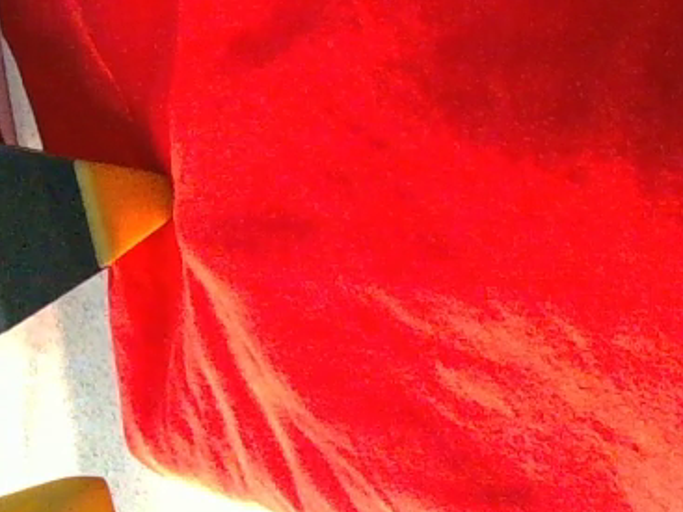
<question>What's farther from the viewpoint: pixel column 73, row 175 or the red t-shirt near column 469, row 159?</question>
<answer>pixel column 73, row 175</answer>
